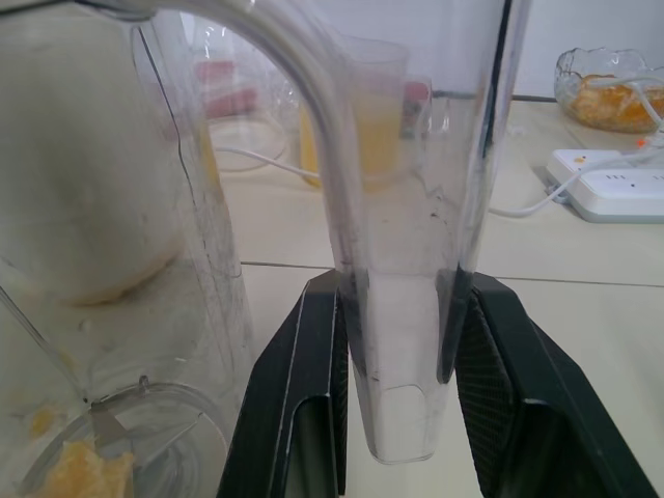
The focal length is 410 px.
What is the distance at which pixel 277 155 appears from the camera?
1.292 ft

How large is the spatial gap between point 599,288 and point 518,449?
24.8cm

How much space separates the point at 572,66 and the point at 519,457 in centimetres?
60.7

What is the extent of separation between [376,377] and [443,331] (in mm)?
18

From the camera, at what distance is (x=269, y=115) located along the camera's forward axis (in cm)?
40.3

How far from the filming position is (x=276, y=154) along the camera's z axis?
39.4 centimetres

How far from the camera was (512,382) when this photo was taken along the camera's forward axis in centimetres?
6.0

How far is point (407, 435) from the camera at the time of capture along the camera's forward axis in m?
0.098

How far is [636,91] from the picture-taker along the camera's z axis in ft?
1.444

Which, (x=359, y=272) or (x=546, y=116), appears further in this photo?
(x=546, y=116)

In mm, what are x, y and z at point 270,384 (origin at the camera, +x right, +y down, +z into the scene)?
(-9, 20, 61)

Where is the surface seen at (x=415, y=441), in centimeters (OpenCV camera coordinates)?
(2.1, 4.7, 10.1)

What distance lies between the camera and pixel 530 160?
0.409 m

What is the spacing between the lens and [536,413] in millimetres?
58

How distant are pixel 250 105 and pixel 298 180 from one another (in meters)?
0.094

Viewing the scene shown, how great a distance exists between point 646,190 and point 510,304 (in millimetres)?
335

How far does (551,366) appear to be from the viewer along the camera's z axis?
0.062 meters

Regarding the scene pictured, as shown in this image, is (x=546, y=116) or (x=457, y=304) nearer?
(x=457, y=304)

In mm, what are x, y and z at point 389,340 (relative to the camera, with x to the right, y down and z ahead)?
(11, 17, 77)
